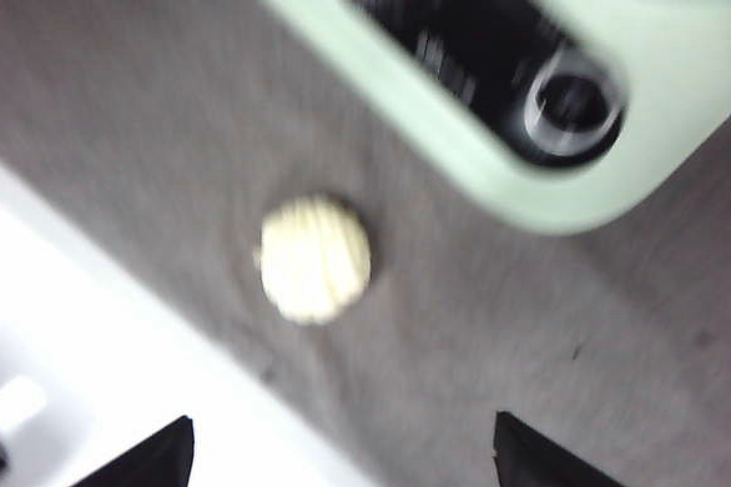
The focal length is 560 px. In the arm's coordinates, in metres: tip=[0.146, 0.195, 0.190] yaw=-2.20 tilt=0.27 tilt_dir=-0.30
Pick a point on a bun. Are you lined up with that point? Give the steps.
Bun: pixel (316, 259)
Where the gripper would land: (371, 318)
Offset right in the image: about -0.025 m
Offset up in the image: about 0.033 m
Image right, in the arm's axes = (cos(yaw), sin(yaw)) = (cos(-2.20), sin(-2.20)) = (-0.589, -0.808)
Image up, in the arm's axes = (-sin(yaw), cos(yaw)) = (0.808, -0.589)
Move = offset right * image right + offset up * image up = -0.025 * (-0.589, -0.808) + 0.033 * (0.808, -0.589) = (0.041, 0.001) m
Goal = tip + move = (0.146, 0.195) + (0.041, 0.001) = (0.187, 0.196) m
Length of the move = sqrt(0.041^2 + 0.001^2) = 0.041 m
Lined up (within 0.02 m)? 0.041 >= 0.02, so no
